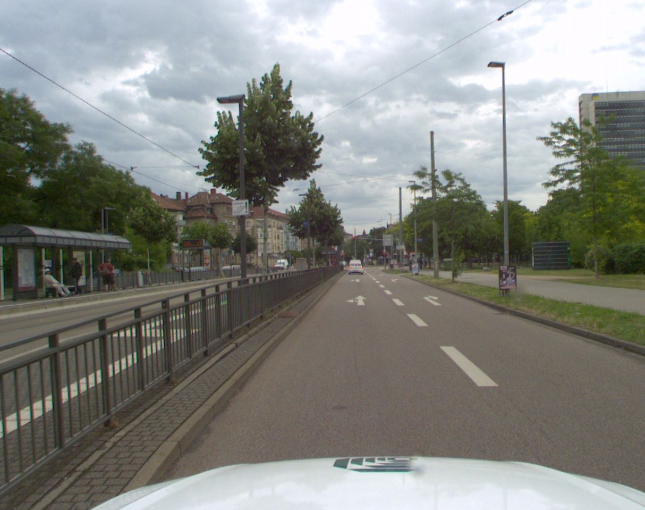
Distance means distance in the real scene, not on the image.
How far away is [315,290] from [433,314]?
9959 mm

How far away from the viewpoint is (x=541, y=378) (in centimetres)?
625

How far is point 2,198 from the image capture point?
35.5 m

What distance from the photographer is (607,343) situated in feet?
29.2

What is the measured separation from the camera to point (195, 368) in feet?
21.6

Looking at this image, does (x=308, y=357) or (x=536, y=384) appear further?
(x=308, y=357)

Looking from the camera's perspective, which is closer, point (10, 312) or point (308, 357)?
point (308, 357)

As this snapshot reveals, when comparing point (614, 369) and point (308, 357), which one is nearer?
point (614, 369)

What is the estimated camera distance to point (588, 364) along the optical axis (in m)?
7.01

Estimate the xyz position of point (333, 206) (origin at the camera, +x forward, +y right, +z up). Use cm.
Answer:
(3454, 99, 319)

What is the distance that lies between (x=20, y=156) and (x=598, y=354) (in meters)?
36.2

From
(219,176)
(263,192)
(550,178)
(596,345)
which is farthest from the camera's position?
(550,178)

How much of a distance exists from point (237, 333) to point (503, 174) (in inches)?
528

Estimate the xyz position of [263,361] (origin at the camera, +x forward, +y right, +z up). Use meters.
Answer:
(7.61, -0.81, -1.53)

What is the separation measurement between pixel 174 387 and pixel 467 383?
3.39 m

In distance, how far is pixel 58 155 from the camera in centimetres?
4006

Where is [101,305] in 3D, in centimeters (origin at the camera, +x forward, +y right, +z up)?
(2159, -870, -201)

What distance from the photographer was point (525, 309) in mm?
14110

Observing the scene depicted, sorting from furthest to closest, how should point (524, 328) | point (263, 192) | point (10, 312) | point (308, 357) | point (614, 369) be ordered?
point (10, 312), point (263, 192), point (524, 328), point (308, 357), point (614, 369)

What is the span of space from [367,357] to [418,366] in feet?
3.16

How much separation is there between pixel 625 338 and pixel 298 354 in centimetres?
576

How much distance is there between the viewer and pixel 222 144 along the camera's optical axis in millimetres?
13296

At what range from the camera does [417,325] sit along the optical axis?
1185 cm
